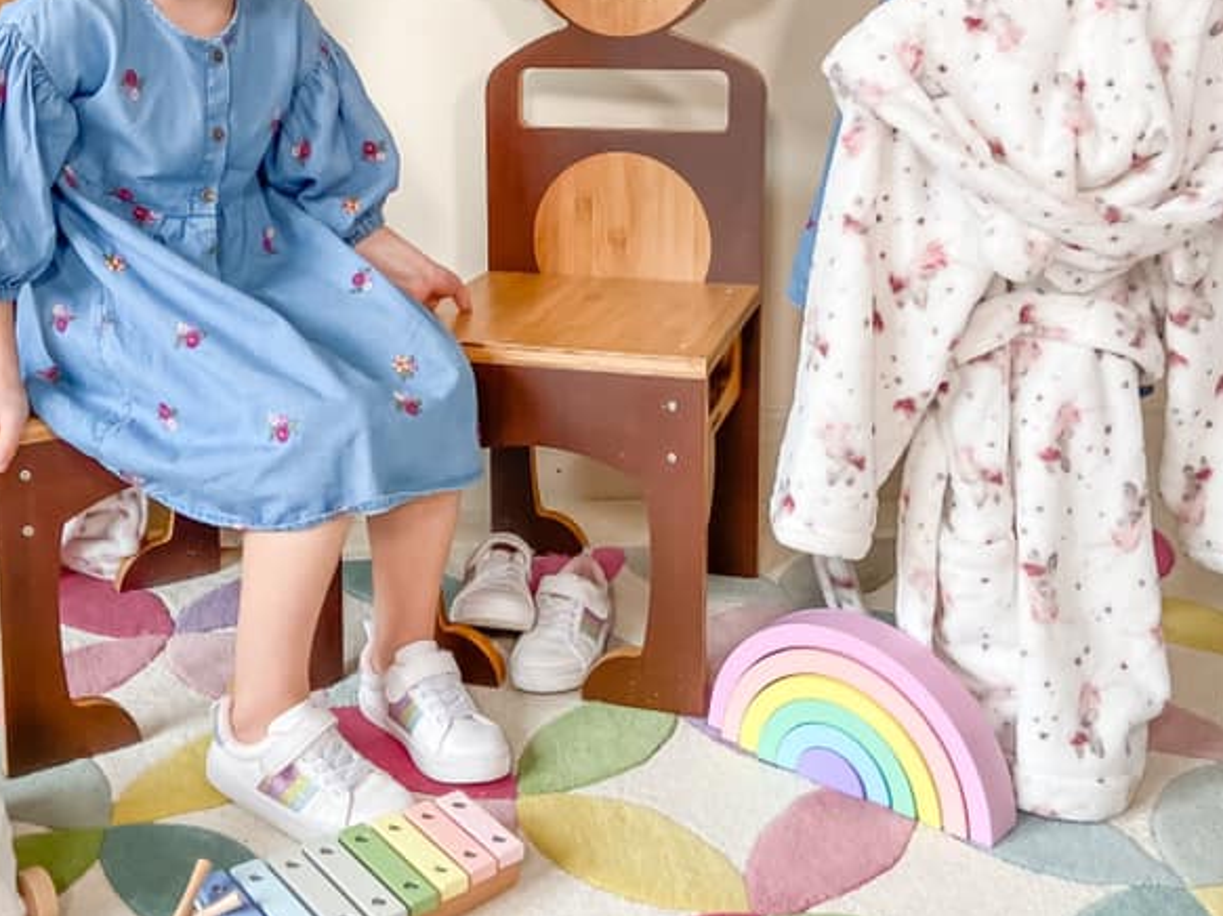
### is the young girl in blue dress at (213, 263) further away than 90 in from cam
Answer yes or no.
no

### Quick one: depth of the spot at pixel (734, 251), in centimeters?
209.3

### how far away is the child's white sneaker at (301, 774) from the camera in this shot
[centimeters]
167.4

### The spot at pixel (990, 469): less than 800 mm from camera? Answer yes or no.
no

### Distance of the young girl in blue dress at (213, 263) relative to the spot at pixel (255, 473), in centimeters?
20.8

